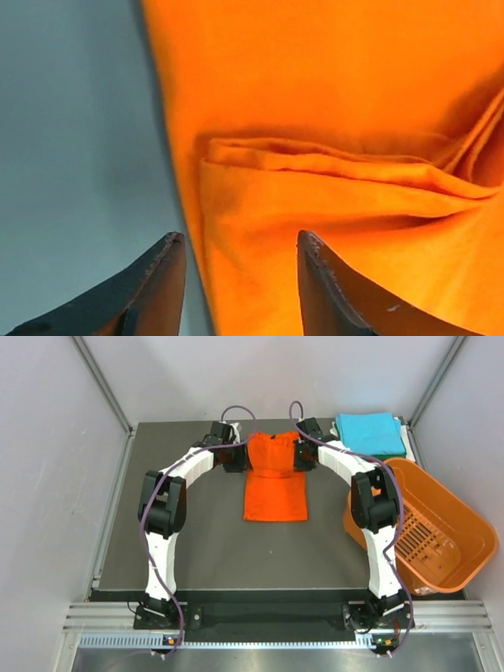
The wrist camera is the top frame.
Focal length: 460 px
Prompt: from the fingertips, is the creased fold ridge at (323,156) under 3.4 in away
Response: yes

